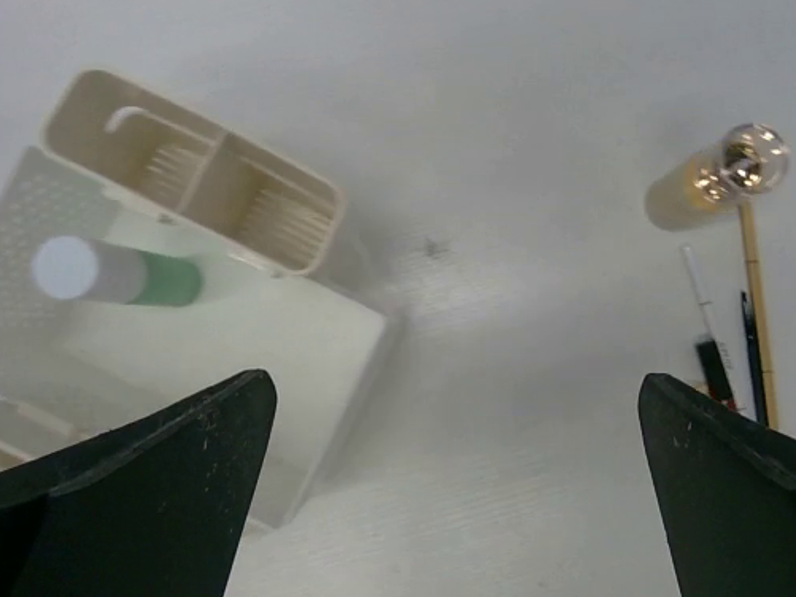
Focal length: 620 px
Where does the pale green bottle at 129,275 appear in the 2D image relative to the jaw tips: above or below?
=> above
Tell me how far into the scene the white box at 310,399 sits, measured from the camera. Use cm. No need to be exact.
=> 40
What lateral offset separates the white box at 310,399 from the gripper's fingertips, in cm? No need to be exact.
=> left 10
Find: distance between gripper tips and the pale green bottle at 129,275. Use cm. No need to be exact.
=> 23
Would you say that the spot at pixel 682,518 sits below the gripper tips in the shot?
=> yes
